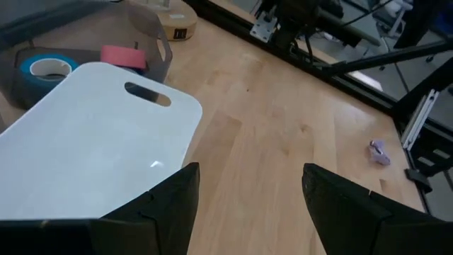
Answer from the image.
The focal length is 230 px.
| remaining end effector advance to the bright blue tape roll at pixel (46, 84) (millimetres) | 174 |
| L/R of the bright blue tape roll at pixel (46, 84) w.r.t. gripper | left |
